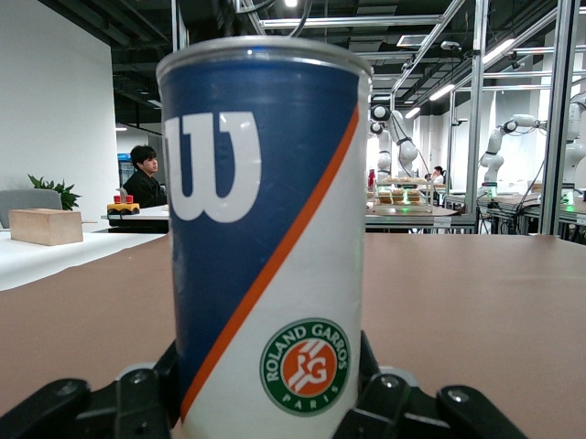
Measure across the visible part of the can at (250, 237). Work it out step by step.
True size ≈ 5.9 cm
Edge pixels: (172, 237), (362, 237)
Size in the image = 362 - 172 = 190 px
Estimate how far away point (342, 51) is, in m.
0.10
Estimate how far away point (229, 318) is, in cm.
10.3
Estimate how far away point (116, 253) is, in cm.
86.2
